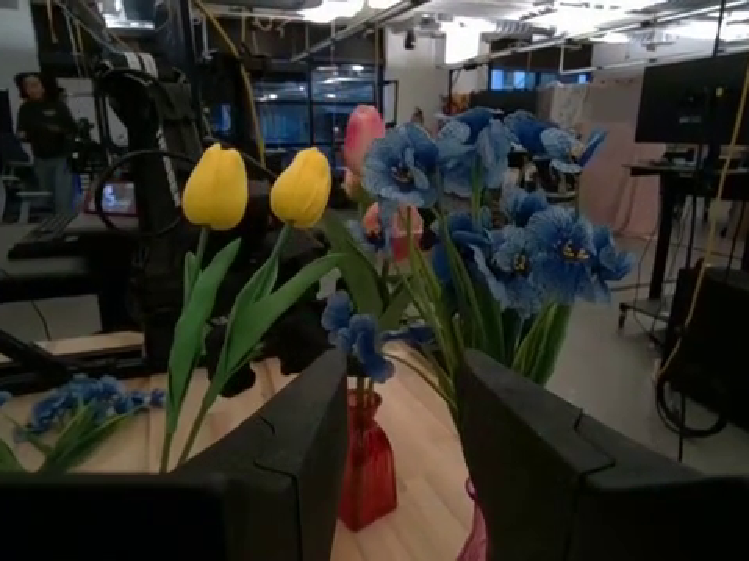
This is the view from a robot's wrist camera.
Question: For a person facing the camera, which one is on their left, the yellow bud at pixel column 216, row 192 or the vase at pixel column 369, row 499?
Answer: the vase

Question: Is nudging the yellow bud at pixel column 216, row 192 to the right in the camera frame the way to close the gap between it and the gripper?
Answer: yes

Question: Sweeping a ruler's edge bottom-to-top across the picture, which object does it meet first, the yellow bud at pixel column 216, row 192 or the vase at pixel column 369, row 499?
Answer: the vase

